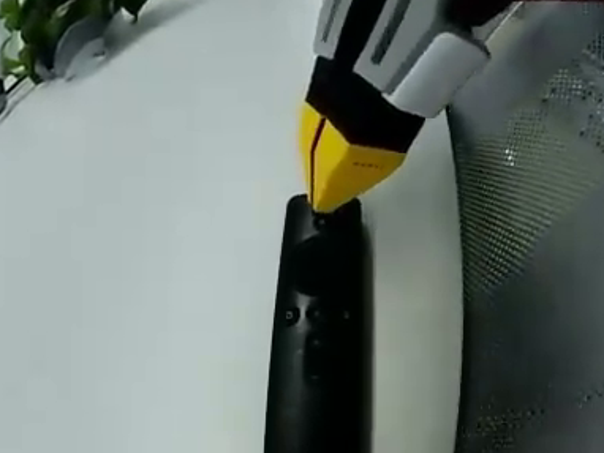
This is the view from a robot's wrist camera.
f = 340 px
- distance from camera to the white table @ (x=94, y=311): 6.1 in.
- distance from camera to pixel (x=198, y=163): 8.4 in.
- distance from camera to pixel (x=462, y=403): 4.7 in.
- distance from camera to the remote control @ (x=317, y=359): 4.3 in.
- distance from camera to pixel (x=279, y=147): 8.4 in.
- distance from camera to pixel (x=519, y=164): 5.9 in.
